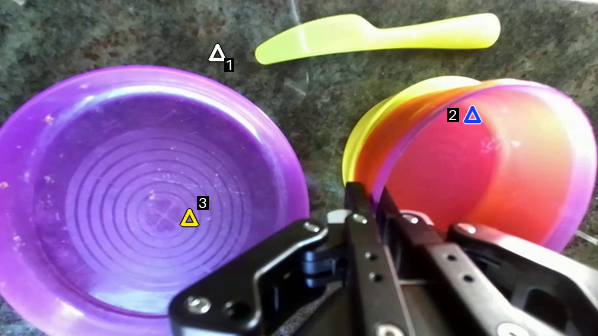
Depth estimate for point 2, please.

That's 186 millimeters.

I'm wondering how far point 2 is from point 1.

About 152 millimeters.

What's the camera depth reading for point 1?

Roughly 210 millimeters.

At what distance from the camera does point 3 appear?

Maybe 226 millimeters.

